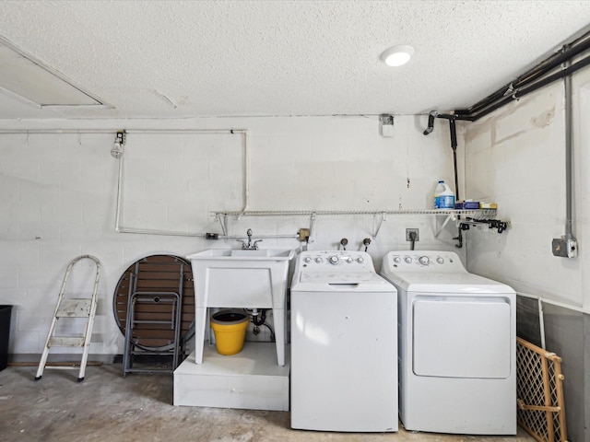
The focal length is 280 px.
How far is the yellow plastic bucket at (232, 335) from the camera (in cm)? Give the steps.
Edges: (230, 309), (230, 355)
Actual span ~ 35.6 cm
Span in the image = 355 - 309 = 46 px
Distance = focal length * actual span / span in the image = 280 * 35.6 / 46 = 216.7 cm
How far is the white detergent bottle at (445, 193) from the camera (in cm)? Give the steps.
Edges: (443, 180), (443, 209)
Actual span ~ 22.6 cm
Span in the image = 209 - 180 = 29 px
Distance = focal length * actual span / span in the image = 280 * 22.6 / 29 = 218.2 cm
